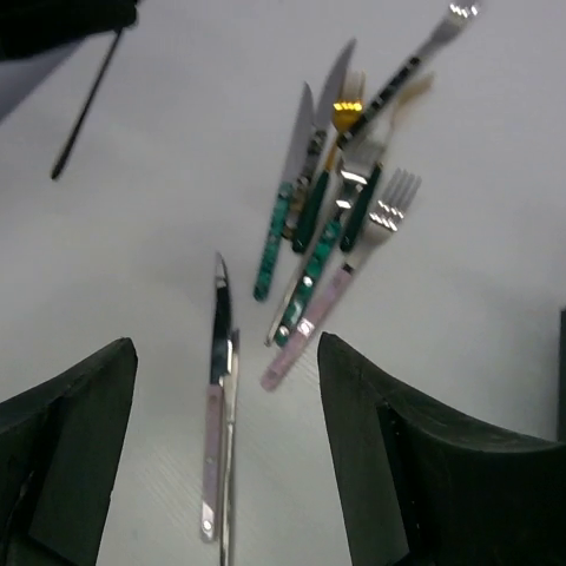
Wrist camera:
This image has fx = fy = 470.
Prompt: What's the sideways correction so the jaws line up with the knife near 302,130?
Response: 6.4 cm to the right.

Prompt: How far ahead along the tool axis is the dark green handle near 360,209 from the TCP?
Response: 22.3 cm.

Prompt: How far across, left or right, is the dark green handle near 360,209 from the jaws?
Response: 10.6 cm to the right.

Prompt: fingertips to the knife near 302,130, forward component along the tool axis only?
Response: 32.3 cm.

